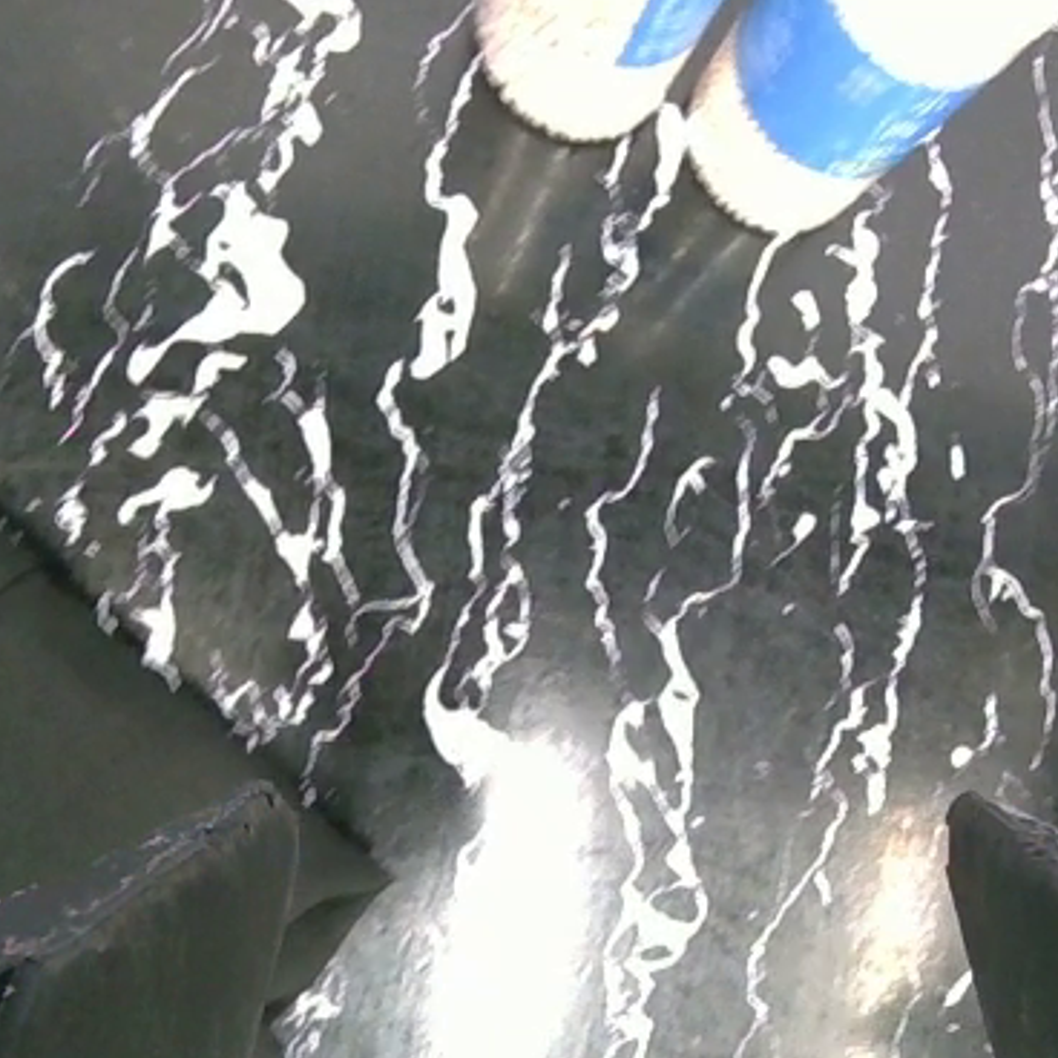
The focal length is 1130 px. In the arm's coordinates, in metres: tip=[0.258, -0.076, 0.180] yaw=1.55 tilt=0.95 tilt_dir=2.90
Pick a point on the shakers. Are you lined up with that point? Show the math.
Shakers: at (826, 73)
Where the gripper would land if lowered vertically: (448, 767)
Error right in the picture ≈ 0.075 m
Error up in the picture ≈ 0.171 m
Picture right, in the arm's axes = (cos(yaw), sin(yaw)) = (cos(1.55), sin(1.55)) = (0.021, 1.000)
Picture up, in the arm's axes = (-sin(yaw), cos(yaw)) = (-1.000, 0.021)
Move = error right × picture right + error up × picture up = 0.075 × (0.021, 1.000) + 0.171 × (-1.000, 0.021) = (-0.169, 0.079) m
New position = tip + move = (0.258, -0.076) + (-0.169, 0.079) = (0.089, 0.003) m
Length of the move = √((-0.169)² + 0.079²) = 0.187 m
Lined up (within 0.02 m)? 0.187 ≥ 0.02, so no
